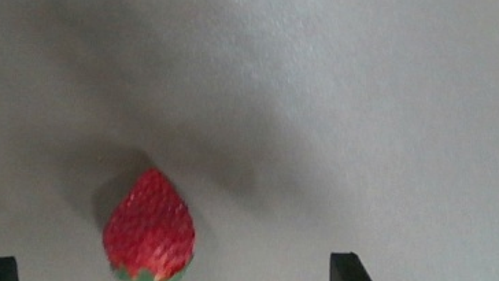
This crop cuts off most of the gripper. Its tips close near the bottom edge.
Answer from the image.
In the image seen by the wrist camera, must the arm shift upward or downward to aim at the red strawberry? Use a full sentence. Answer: Seen from the hand camera, aiming at the red strawberry calls for a shift up.
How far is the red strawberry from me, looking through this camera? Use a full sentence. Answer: The estimated depth of the red strawberry from the camera is 6.9 in.
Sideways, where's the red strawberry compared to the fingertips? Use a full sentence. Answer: Compared with the fingertips, the red strawberry sits off to the side by 0.4 in left.
